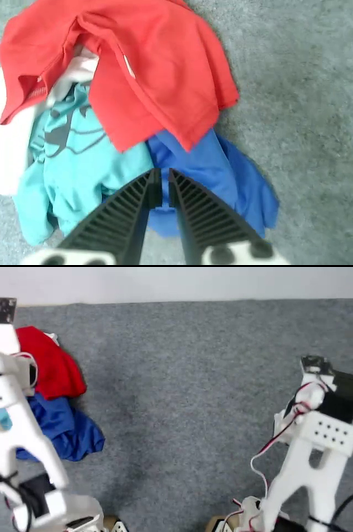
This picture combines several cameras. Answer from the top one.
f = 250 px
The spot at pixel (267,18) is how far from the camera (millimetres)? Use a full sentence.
The depth of the spot at pixel (267,18) is 281 millimetres.
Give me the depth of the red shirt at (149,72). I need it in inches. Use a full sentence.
The distance between the lens and the red shirt at (149,72) is 8.8 inches.
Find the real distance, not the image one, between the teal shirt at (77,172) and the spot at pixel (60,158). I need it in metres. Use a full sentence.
A straight line from the teal shirt at (77,172) to the spot at pixel (60,158) would be 0.034 metres long.
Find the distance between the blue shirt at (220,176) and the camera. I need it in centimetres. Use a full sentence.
The distance between the lens and the blue shirt at (220,176) is 22.7 centimetres.
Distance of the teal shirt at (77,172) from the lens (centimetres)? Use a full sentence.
From the lens, the teal shirt at (77,172) is about 23.6 centimetres away.
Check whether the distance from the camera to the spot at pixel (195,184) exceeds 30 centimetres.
no
